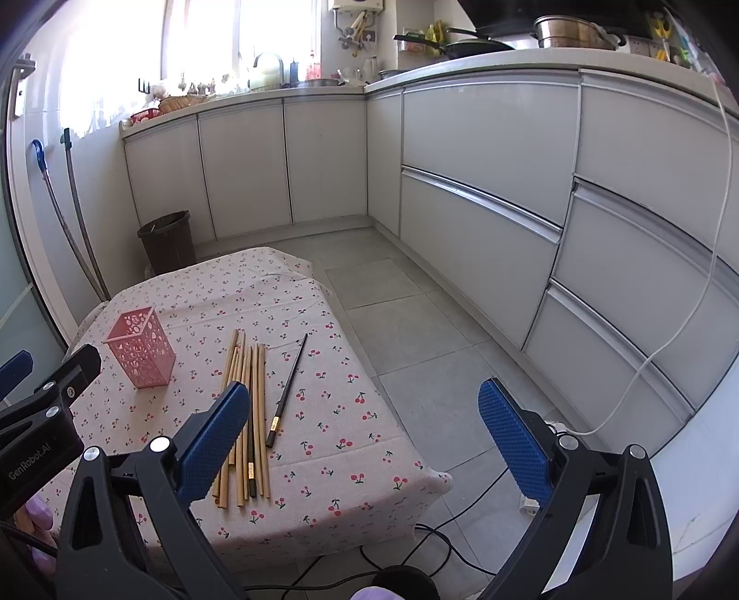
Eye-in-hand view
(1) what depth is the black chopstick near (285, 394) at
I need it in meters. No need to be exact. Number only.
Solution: 0.34
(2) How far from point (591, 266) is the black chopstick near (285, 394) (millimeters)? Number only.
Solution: 551
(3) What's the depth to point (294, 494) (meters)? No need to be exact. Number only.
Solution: 0.24
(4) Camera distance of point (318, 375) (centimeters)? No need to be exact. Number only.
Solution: 37
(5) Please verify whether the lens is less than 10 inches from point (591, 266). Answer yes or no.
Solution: No
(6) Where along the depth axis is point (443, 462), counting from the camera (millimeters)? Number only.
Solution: 502
